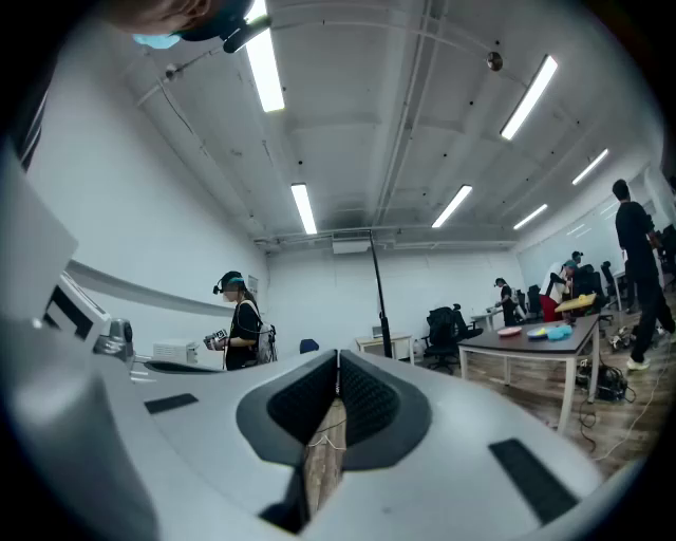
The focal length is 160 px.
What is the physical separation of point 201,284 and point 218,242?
2.599 feet

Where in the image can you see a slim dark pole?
(385,330)

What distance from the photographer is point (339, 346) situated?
361.5cm

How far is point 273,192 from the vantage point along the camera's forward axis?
2601mm

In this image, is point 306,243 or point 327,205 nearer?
point 327,205

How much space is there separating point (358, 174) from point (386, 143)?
755 millimetres

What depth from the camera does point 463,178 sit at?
2708 mm

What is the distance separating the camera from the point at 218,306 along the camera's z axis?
2.23 meters

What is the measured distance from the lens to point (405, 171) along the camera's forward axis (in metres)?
2.66

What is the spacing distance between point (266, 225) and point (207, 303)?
2.04m

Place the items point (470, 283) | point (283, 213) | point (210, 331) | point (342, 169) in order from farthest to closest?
point (470, 283), point (283, 213), point (342, 169), point (210, 331)

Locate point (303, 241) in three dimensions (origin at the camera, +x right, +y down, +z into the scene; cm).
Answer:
(-88.4, -72.7, 374.5)

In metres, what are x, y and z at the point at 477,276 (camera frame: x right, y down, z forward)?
(4.189, 0.142, 3.977)

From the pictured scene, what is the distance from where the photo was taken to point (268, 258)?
4197mm

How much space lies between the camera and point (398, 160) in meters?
2.17

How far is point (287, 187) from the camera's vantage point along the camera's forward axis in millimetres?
2493

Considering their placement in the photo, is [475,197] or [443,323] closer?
[443,323]

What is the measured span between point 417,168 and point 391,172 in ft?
2.49
